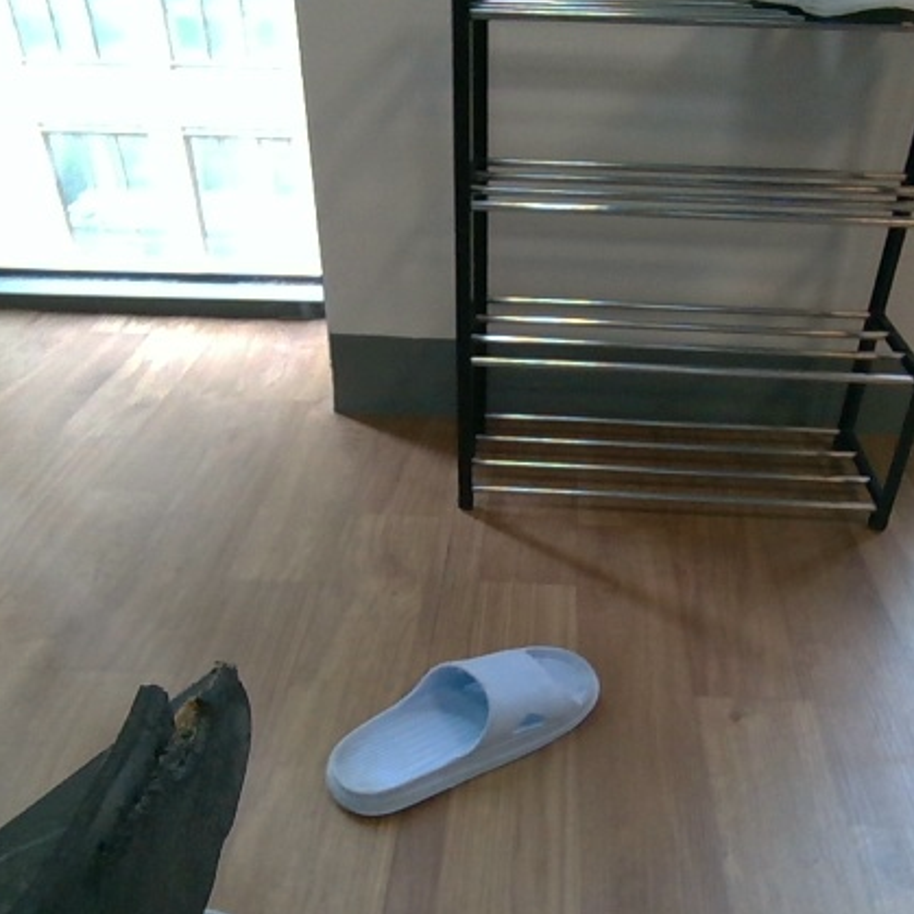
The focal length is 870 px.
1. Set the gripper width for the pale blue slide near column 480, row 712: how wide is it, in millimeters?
100 millimeters
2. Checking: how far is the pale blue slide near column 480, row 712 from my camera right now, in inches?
29.3 inches
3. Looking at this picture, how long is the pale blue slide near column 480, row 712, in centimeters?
24.3 centimeters
